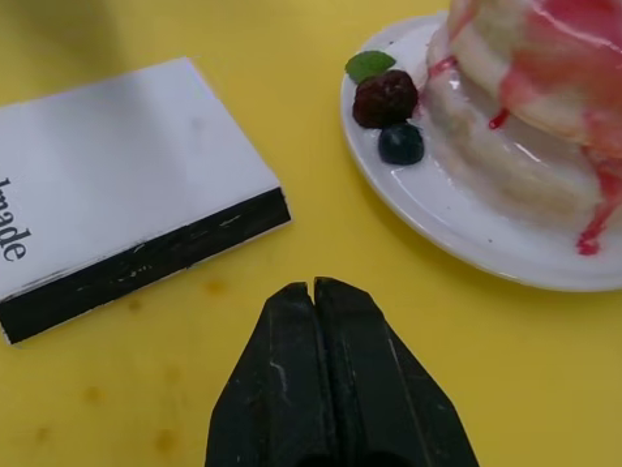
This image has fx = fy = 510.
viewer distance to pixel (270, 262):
14.6 centimeters.
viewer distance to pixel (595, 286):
15.0 centimeters.
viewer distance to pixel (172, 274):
13.7 centimeters.
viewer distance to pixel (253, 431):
6.1 centimeters.
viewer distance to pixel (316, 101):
18.4 centimeters.
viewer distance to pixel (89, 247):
12.7 centimeters.
